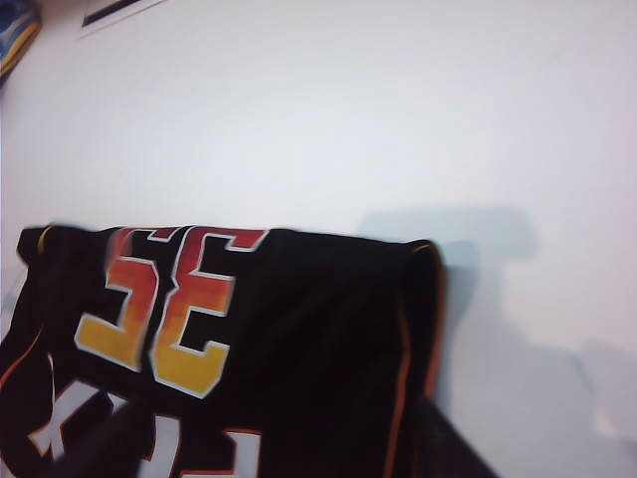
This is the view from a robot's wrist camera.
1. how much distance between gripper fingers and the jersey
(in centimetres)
roughly 14.9 cm
